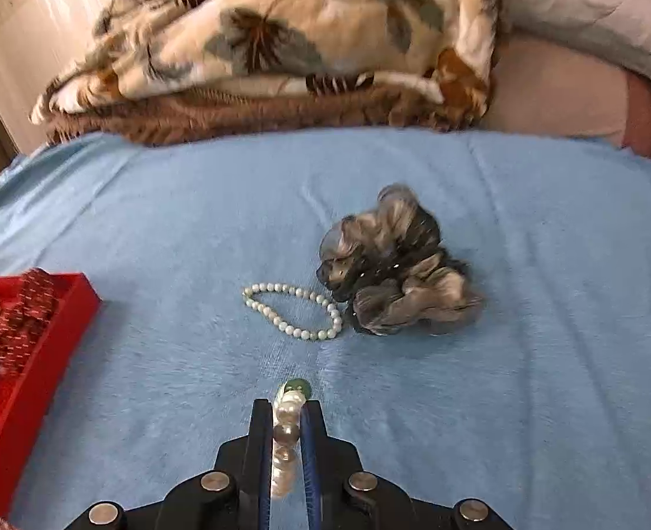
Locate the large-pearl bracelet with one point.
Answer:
[284,439]

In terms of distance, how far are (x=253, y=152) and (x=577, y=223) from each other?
1.244 feet

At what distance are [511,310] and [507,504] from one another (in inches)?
5.18

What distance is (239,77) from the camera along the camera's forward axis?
1.416 ft

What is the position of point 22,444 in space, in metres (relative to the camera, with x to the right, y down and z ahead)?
(-0.212, 0.120, 0.163)

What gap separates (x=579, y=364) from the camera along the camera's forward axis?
0.628 ft

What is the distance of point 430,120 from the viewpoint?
44.8 cm

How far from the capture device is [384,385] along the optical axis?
201mm

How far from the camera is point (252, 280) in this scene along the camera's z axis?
0.897 ft

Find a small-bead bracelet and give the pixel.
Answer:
(293,309)

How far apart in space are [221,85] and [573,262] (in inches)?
18.48

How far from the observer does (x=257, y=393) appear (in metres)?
0.205

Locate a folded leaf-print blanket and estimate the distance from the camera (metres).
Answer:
(287, 32), 0.376 metres

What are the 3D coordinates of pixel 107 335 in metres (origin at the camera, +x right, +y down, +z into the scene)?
(-0.174, 0.052, 0.248)

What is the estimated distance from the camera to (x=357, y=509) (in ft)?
0.227

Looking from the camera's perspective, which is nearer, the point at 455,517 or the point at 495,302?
the point at 455,517

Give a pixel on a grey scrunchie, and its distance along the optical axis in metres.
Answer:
(396, 280), 0.210 metres

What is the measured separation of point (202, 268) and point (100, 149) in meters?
0.404

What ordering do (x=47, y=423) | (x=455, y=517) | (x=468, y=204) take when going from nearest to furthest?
(x=455, y=517) < (x=47, y=423) < (x=468, y=204)

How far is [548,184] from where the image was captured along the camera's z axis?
0.337m

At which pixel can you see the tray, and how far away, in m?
(70, 333), 0.235 m

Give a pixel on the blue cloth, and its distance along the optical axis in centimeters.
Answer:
(523, 439), 16.5 centimeters

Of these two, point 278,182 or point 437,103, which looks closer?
point 278,182
